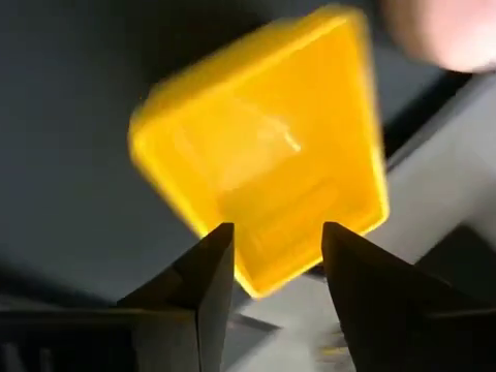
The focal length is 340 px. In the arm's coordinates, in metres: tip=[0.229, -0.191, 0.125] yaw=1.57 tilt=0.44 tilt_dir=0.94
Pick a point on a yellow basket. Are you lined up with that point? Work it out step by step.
Yellow basket: at (268, 155)
Spot straight below the gripper: (205, 111)
Gap right in the image ~ 0.035 m
Gap up in the image ~ -0.030 m
Image right, in the arm's axes = (cos(yaw), sin(yaw)) = (cos(1.57), sin(1.57)) = (0.001, 1.000)
Image up, in the arm's axes = (-sin(yaw), cos(yaw)) = (-1.000, 0.001)
Move = gap right * image right + gap up * image up = 0.035 * (0.001, 1.000) + (-0.030) * (-1.000, 0.001) = (0.030, 0.035) m
Goal = tip + move = (0.229, -0.191) + (0.030, 0.035) = (0.259, -0.156) m
Length of the move = sqrt(0.030**2 + 0.035**2) = 0.046 m
Lined up (within 0.02 m)? 0.046 >= 0.02, so no
